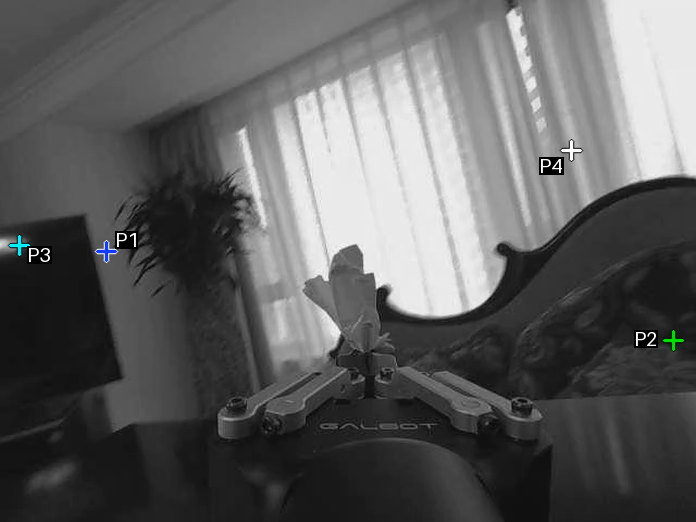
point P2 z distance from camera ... 1.19 metres.
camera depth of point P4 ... 2.08 metres.
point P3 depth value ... 2.14 metres.
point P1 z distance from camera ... 2.59 metres.
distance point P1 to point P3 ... 0.49 metres.
